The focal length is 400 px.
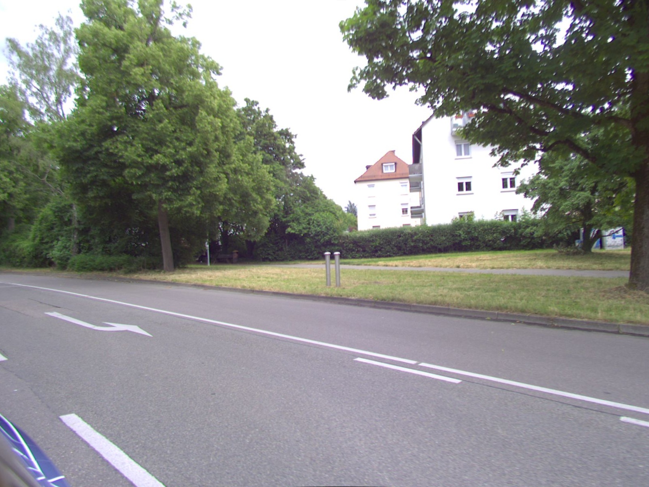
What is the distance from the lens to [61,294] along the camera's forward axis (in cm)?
1550

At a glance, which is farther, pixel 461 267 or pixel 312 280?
pixel 461 267

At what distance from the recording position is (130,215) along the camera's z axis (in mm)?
22943

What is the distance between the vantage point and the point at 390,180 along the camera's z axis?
176ft

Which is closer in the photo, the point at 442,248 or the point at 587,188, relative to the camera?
the point at 587,188

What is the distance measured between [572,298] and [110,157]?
18.1 metres

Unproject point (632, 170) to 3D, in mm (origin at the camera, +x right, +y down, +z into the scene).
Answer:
(6558, -1506, 8281)

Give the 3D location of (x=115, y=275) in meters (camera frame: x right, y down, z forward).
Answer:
(-11.32, 1.68, 22.56)

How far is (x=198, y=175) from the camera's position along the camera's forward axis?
18220mm

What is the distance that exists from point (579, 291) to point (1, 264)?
135 ft

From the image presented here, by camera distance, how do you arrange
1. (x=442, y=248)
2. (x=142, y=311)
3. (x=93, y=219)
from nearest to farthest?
(x=142, y=311) < (x=93, y=219) < (x=442, y=248)

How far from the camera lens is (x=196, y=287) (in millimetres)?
16038

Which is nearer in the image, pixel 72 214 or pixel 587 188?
pixel 587 188

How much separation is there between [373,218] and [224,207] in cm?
3580

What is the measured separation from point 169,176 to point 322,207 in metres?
15.4

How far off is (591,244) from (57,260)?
1256 inches

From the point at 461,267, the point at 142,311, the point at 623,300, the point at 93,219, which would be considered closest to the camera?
the point at 623,300

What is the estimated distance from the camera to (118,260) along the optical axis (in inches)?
888

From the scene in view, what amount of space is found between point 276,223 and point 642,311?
27.3 meters

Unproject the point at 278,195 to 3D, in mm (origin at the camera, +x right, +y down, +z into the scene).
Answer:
(-3552, -3662, 31901)

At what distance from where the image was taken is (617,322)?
21.6 feet

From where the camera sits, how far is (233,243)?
44.9 meters

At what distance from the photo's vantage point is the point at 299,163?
36.8 metres
